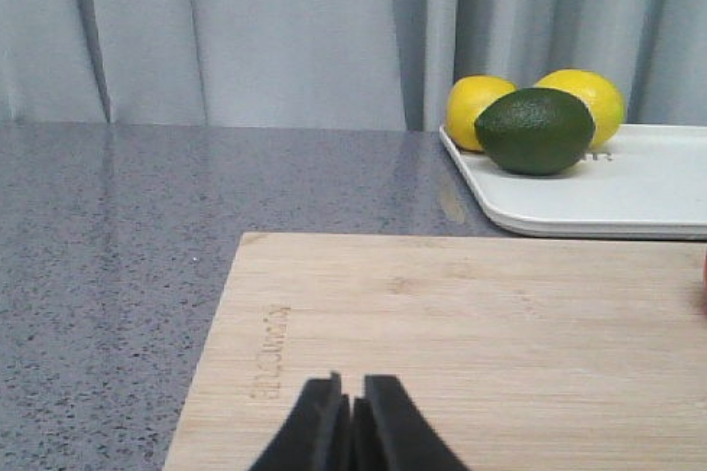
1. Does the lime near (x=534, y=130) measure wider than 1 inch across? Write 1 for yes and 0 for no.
1
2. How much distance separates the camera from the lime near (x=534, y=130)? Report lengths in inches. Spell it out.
Twenty inches.
